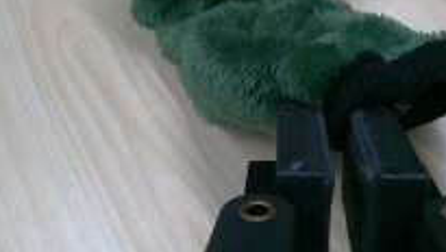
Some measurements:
Q: Tell me the distance between the spot at pixel [138, 66] and the black cuff at pixel [412, 85].
A: 11.5 centimetres
Q: What's the z-distance of the spot at pixel [205, 202] from the camera?
A: 14.9 centimetres
Q: Which has the larger depth value, the spot at pixel [83, 172] or the black cuff at pixel [412, 85]?
A: The spot at pixel [83, 172]
Q: Estimate how far from the lens the spot at pixel [74, 120] is.
A: 17.9 centimetres
Q: I wonder if the spot at pixel [138, 66] is further away from the camera than the spot at pixel [70, 250]. Answer yes or no.
A: Yes
Q: Checking: how far is the spot at pixel [105, 250] from my camera right now?
A: 15.0 centimetres
Q: How far is the spot at pixel [396, 233] from me, looking through this camera?
A: 7.0 centimetres
